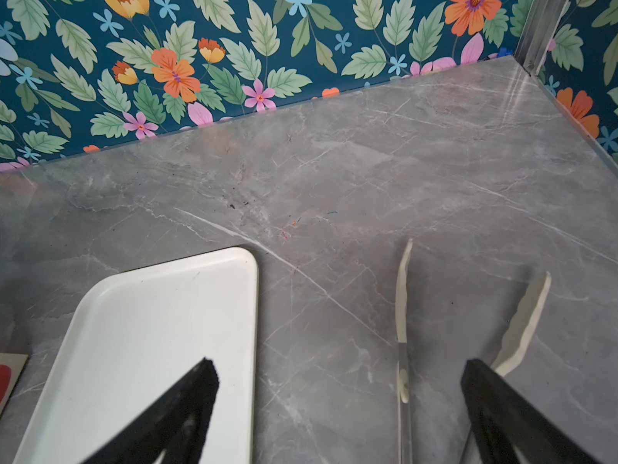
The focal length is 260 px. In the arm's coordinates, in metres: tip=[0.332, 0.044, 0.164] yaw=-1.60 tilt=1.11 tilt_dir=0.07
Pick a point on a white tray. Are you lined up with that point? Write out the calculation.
White tray: at (164, 314)
Spot straight below the gripper: (373, 402)
Error right in the picture ≈ -0.222 m
Error up in the picture ≈ 0.081 m
Picture right, in the arm's axes = (cos(yaw), sin(yaw)) = (cos(-1.60), sin(-1.60)) = (-0.029, -1.000)
Picture up, in the arm's axes = (-sin(yaw), cos(yaw)) = (1.000, -0.029)
Move = error right * picture right + error up * picture up = -0.222 * (-0.029, -1.000) + 0.081 * (1.000, -0.029) = (0.087, 0.220) m
Target = tip + move = (0.332, 0.044) + (0.087, 0.220) = (0.419, 0.264) m
Distance to move = sqrt(0.087^2 + 0.220^2) = 0.237 m
Lined up (within 0.02 m)? 0.237 >= 0.02, so no
